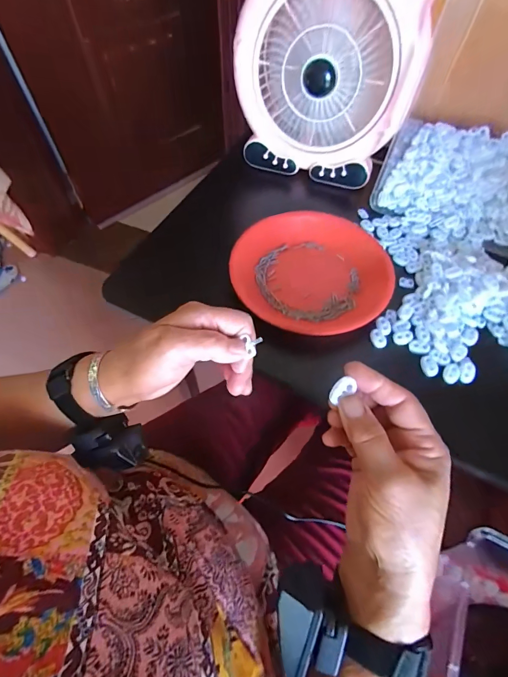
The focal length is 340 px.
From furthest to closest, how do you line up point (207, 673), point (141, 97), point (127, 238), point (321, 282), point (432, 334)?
point (127, 238)
point (141, 97)
point (321, 282)
point (432, 334)
point (207, 673)

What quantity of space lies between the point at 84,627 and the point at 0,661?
3.4 cm

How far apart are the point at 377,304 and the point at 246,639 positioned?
32.6 cm

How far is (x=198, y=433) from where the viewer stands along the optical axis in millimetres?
508

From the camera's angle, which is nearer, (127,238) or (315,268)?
(315,268)

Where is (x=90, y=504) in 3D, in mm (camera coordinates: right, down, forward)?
(-109, 111, 228)

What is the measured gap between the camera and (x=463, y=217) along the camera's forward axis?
18.99 inches

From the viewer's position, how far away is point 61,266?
1428 mm

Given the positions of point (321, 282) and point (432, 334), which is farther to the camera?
point (321, 282)

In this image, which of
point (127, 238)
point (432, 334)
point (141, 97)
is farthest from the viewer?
point (127, 238)

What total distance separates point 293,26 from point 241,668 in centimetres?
70.4

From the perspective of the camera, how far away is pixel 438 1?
363mm

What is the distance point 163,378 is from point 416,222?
0.427 meters

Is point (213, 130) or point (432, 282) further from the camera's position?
point (213, 130)

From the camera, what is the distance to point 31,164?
129.7 centimetres

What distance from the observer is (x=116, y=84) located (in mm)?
1321

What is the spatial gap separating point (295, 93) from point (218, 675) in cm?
61.5

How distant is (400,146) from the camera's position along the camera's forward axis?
0.523 metres

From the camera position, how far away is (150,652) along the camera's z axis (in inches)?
6.94

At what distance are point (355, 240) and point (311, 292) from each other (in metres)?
0.102

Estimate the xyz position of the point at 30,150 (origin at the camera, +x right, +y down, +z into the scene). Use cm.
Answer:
(-82.2, -69.1, 125.5)

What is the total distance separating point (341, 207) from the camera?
1.808 feet

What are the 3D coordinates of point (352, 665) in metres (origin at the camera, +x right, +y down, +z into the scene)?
(0.060, 0.200, 0.209)
